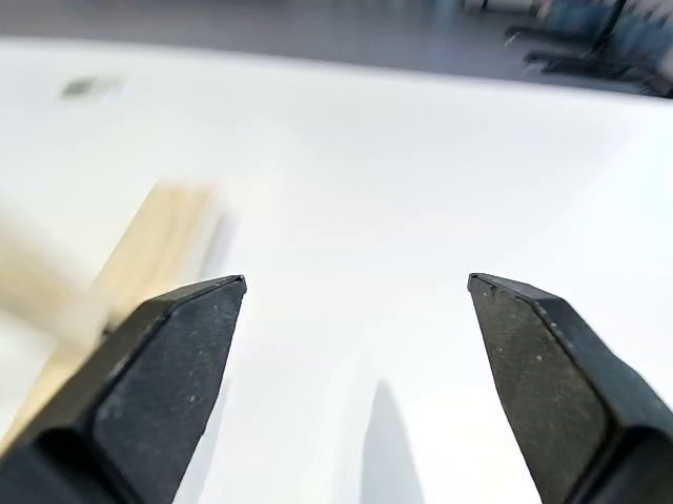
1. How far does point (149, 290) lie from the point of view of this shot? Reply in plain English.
18.0 centimeters.
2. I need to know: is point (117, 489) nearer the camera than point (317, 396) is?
Yep.
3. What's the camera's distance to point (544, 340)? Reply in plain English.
Roughly 6.5 centimeters from the viewpoint.
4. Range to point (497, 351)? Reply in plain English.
It's 8.4 centimeters away.
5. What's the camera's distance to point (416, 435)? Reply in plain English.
I'd estimate 14.3 centimeters.
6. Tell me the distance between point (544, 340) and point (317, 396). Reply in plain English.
Looks like 11.3 centimeters.
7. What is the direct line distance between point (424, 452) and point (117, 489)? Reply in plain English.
Estimated: 11.7 centimeters.
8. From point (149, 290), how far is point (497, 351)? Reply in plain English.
About 18.0 centimeters, straight-line.
